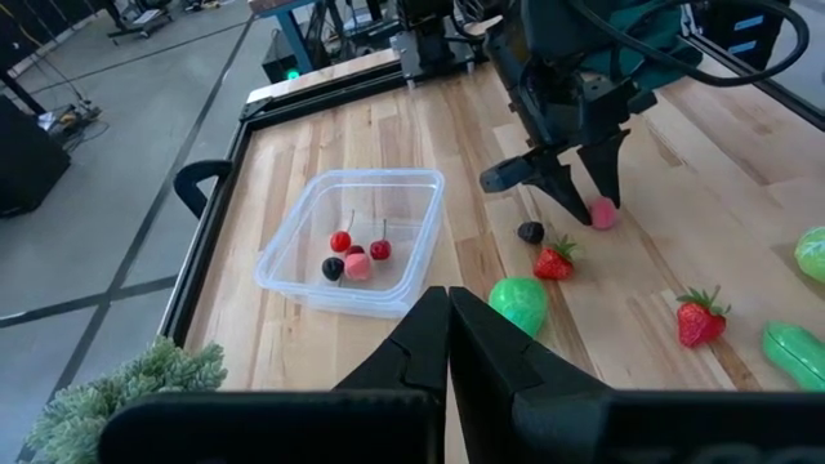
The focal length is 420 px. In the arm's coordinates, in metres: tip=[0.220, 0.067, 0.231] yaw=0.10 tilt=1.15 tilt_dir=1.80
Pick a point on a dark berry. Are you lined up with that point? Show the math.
Dark berry: pixel (529, 232)
Where the gripper would land if lowered straight down: below the image
Gap right in the image ~ 0.044 m
Gap up in the image ~ 0.243 m
Image right, in the arm's axes = (cos(yaw), sin(yaw)) = (cos(0.10), sin(0.10)) = (0.995, 0.100)
Image up, in the arm's axes = (-sin(yaw), cos(yaw)) = (-0.100, 0.995)
Move = gap right * image right + gap up * image up = 0.044 * (0.995, 0.100) + 0.243 * (-0.100, 0.995) = (0.019, 0.246) m
Goal = tip + move = (0.220, 0.067) + (0.019, 0.246) = (0.239, 0.313) m
Distance to move = sqrt(0.019**2 + 0.246**2) = 0.247 m
Lined up (within 0.02 m)? 0.247 >= 0.02, so no
